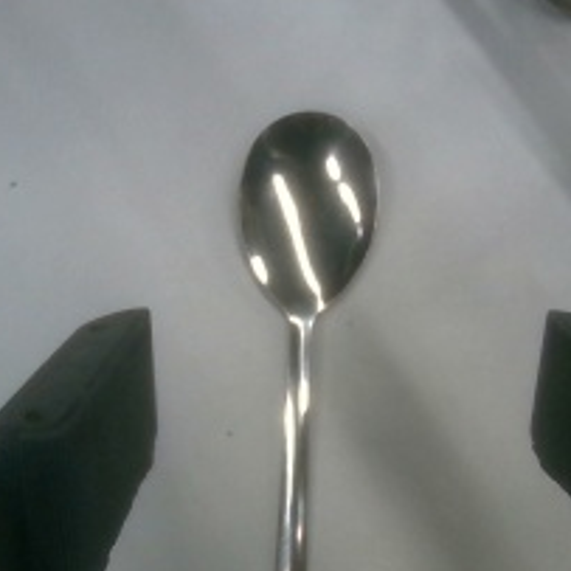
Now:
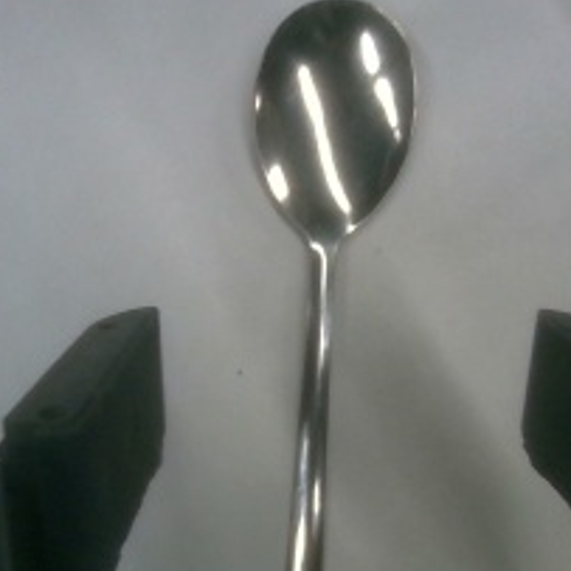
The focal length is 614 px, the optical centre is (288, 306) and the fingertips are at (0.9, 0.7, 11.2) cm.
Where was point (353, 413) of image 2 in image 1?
[336, 455]
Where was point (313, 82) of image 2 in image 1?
[287, 185]
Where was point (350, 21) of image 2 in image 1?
[319, 130]
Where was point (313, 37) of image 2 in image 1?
[287, 149]
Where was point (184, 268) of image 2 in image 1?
[180, 341]
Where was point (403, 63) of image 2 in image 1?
[366, 163]
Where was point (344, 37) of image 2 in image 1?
[314, 144]
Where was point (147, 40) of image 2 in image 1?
[148, 148]
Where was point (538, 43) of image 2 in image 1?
[484, 142]
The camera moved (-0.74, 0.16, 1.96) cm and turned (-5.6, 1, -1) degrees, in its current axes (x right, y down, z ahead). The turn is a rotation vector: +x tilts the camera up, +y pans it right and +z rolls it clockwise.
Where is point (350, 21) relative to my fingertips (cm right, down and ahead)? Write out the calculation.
Match in image 1: (319, 130)
Lens distortion: small
Without the rotation = (319, 130) rotated by (5.6, -1, 1) degrees = (313, 64)
Shift in y = 64 - 21 = 43 px
Pixels from centre = 64 - 306 = -242 px
Depth = (focal length · move down - pixels from centre · move ahead) / shift = (614 · 0.16 - (-242) · 1.96) / 43 = (98.24 - (-474.32)) / 43 = 572.56 / 43 = 13.3 cm
Right of the camera = (x - centre x) · depth / focal length = (350 - 288) · 13.3 / 614 = 1.3 cm
Down from the camera = (y - centre y) · depth / focal length = (21 - 306) · 13.3 / 614 = -6.2 cm
From the fingertips = (right, down, depth) - fingertips = (1.3, -6.2, 13.3) - (0.9, 0.7, 11.2) = (0.4, -6.9, 2.1) cm
Between the fingers? no
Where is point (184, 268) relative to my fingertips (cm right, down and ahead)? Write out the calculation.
Match in image 1: (180, 341)
Lens distortion: small
Without the rotation = (180, 341) rotated by (5.6, -1, 1) degrees = (169, 279)
Shift in x = 169 - 184 = -15 px
Pixels from centre = 169 - 288 = -119 px
Depth = (focal length · move right - pixels from centre · move ahead) / shift = (614 · (-0.74) - (-119) · 1.96) / (-15) = (-454.36 - (-233.24)) / (-15) = -221.12 / (-15) = 14.7 cm
Right of the camera = (x - centre x) · depth / focal length = (184 - 288) · 14.7 / 614 = -2.5 cm
Down from the camera = (y - centre y) · depth / focal length = (268 - 306) · 14.7 / 614 = -0.9 cm
From the fingertips = (right, down, depth) - fingertips = (-2.5, -0.9, 14.7) - (0.9, 0.7, 11.2) = (-3.4, -1.6, 3.5) cm
Between the fingers? no
